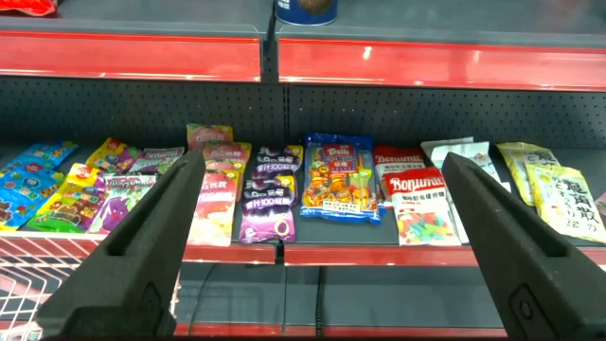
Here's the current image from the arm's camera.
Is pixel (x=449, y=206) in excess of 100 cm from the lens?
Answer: no
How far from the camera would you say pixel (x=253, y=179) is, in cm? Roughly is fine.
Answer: I'd say 69 cm.
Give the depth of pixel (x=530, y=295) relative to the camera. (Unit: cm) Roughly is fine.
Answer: Estimated at 8 cm.
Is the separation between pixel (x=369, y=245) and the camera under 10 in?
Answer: no
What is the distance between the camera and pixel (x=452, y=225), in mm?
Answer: About 626 mm.
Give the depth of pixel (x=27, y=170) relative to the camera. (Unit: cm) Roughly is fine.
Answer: About 70 cm.
